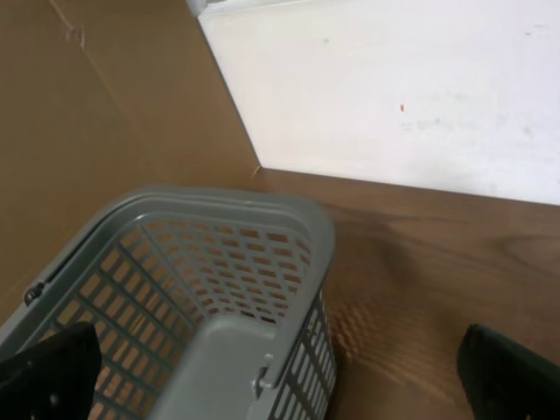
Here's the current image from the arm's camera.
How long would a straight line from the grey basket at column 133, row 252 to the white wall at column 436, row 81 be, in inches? About 19.0 in.
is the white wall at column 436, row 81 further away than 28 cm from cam Yep.
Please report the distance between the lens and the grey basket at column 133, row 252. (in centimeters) Estimated at 47.7 cm.
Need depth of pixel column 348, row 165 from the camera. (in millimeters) Somewhere near 756 mm.
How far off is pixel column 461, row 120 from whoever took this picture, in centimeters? That's 57.3 cm.
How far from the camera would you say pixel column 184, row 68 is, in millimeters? It's roughly 659 mm from the lens.
